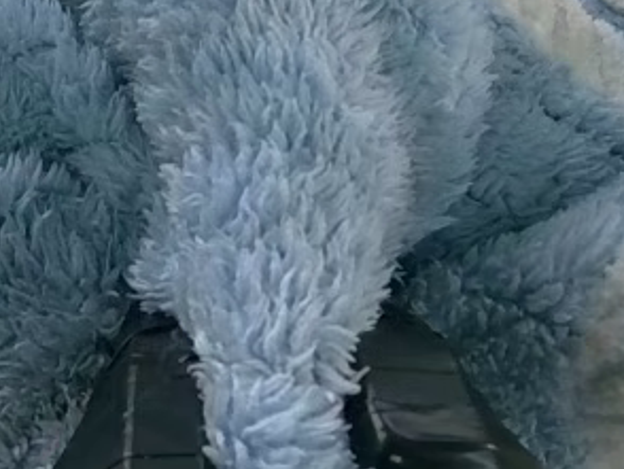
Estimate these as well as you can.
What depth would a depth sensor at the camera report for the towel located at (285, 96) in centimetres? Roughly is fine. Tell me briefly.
Approximately 7 centimeters.

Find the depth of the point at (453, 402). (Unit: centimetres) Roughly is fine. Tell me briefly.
About 7 centimeters.

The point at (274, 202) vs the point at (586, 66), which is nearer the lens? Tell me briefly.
The point at (274, 202), it seems.

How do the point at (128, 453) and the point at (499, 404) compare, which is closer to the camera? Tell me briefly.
It's the point at (128, 453).

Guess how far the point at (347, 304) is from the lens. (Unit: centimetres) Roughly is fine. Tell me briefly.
Around 7 centimeters.

